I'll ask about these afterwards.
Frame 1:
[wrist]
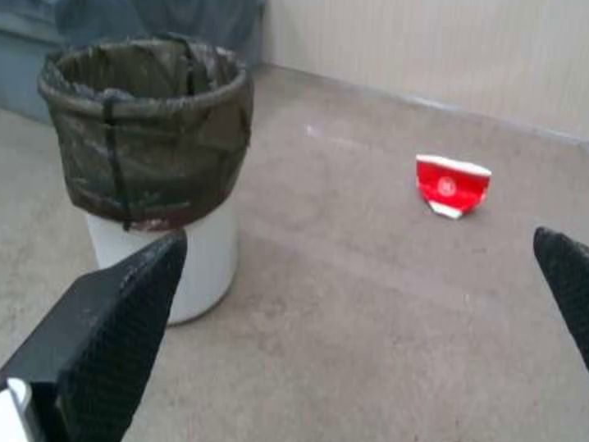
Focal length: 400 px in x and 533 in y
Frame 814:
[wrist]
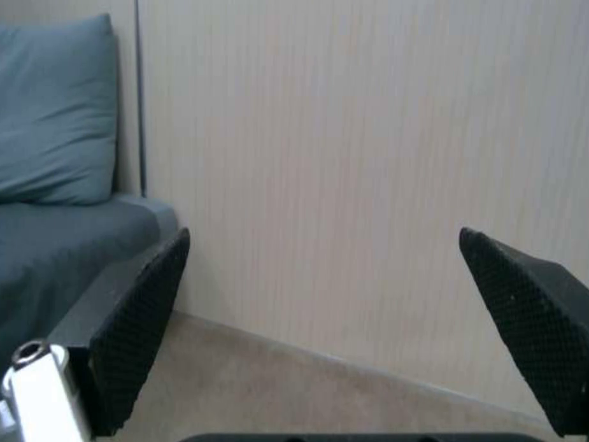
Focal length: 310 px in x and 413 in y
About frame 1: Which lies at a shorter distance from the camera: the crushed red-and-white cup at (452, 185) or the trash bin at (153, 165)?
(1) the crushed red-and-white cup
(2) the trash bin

2

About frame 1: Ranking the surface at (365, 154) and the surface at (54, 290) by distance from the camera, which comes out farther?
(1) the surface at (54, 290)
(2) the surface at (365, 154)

2

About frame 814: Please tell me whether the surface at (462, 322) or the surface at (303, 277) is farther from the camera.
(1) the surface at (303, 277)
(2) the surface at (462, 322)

1

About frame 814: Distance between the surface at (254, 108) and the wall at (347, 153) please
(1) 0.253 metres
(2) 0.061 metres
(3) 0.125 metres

1

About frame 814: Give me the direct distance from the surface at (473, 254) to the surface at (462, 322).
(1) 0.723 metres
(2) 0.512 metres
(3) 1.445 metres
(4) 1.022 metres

1

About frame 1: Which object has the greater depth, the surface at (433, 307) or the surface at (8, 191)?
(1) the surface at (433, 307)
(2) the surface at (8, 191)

2

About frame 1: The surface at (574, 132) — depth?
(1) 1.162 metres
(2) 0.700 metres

1

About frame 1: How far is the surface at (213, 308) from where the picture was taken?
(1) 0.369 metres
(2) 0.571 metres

2

